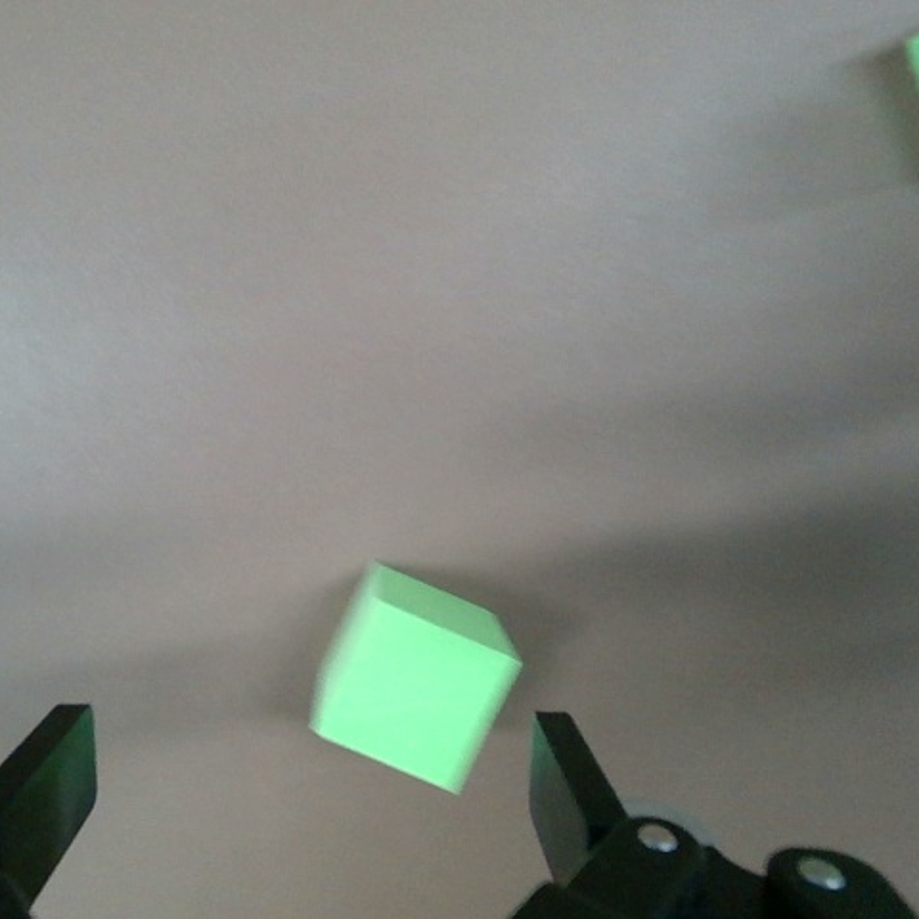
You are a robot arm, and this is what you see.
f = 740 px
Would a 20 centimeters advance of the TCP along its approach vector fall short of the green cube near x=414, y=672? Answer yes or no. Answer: No.
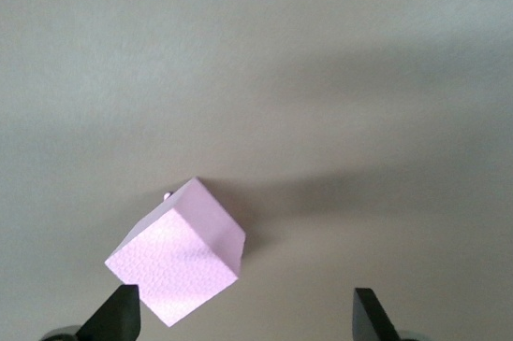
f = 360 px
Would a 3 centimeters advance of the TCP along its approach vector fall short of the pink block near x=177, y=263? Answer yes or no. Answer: Yes.
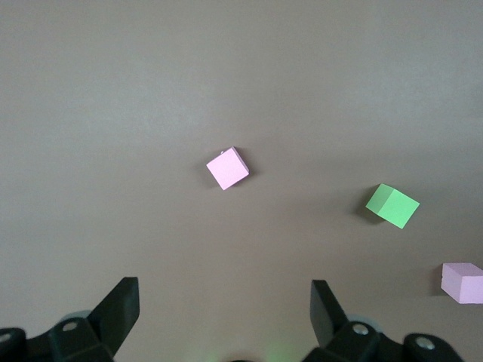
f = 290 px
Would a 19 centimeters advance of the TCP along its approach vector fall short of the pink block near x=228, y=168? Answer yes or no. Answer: Yes.
